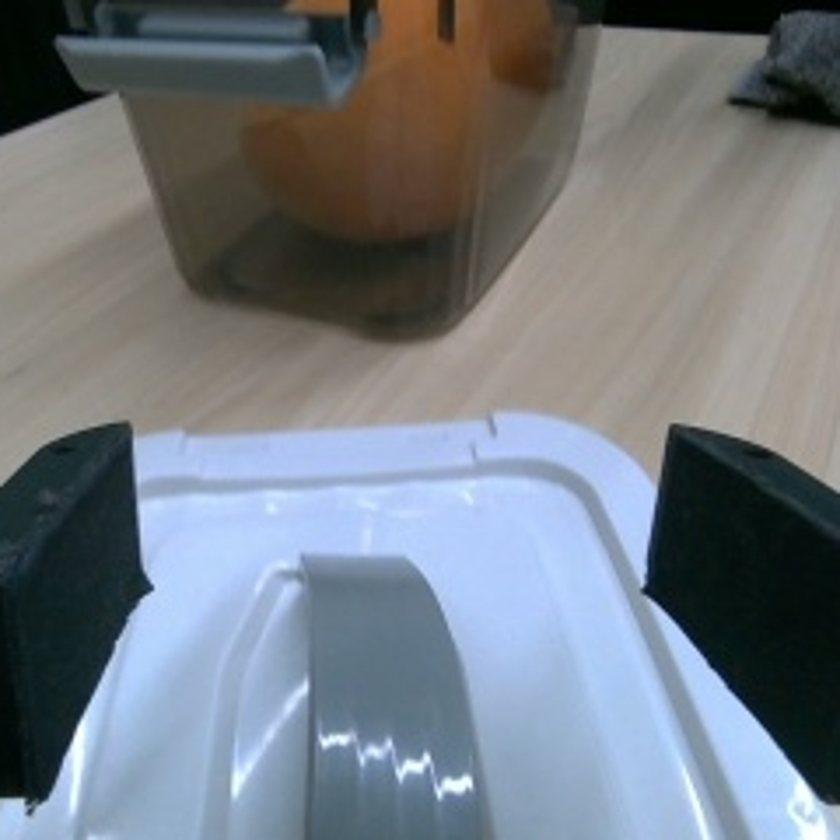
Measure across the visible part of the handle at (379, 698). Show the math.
True span ≈ 2.5 cm
Edges: (309, 698), (467, 698)
Apparent span = 467 - 309 = 158 px
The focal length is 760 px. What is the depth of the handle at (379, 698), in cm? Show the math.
Depth = focal length · true span / apparent span = 760 · 2.5 / 158 = 12.0 cm
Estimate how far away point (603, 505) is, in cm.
19.6
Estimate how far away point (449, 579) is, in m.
0.182
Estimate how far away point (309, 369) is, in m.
0.276
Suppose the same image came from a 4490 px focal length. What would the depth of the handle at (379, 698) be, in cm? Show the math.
Depth = focal length · true span / apparent span = 4490 · 2.5 / 158 = 71.0 cm
